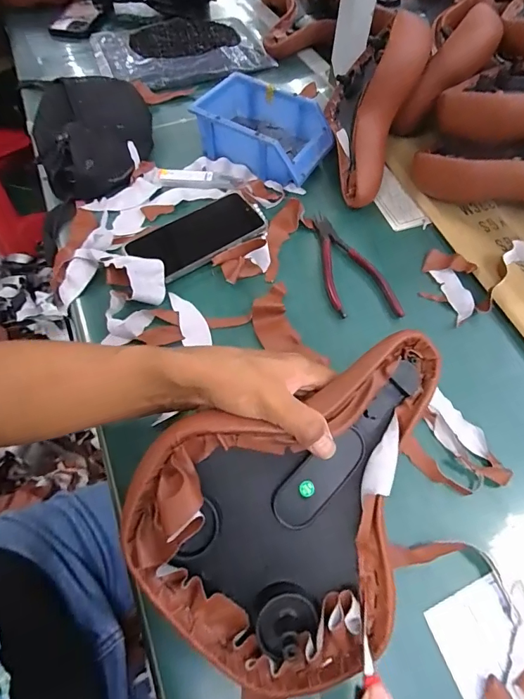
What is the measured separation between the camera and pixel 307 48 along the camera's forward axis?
0.713m

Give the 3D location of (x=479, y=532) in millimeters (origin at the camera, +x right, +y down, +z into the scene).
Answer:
(193, 151, 391)

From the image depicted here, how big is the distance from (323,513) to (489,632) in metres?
0.172

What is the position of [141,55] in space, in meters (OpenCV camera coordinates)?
(-0.218, -0.534, 0.661)

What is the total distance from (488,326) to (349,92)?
395mm

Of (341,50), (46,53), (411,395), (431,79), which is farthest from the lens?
(46,53)

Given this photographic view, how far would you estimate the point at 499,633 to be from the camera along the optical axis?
1.149ft

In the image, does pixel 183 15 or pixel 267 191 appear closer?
pixel 267 191

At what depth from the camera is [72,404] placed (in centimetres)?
31.5

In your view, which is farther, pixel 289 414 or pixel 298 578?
pixel 298 578

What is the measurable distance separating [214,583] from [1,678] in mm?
119

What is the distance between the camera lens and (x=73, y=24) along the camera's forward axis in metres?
0.749

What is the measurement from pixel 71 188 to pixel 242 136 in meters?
0.238

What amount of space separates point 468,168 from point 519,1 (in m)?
0.356

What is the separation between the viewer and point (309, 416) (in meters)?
0.270

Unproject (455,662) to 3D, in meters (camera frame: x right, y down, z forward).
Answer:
(0.142, 0.216, 0.343)

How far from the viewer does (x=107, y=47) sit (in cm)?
71.0

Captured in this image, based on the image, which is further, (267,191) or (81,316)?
(267,191)

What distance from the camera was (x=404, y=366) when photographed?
0.991ft

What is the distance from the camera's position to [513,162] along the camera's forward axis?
1.371ft

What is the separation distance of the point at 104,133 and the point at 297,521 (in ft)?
1.717

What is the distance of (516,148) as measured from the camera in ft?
1.560

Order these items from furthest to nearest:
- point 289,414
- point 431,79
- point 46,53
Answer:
point 46,53, point 431,79, point 289,414
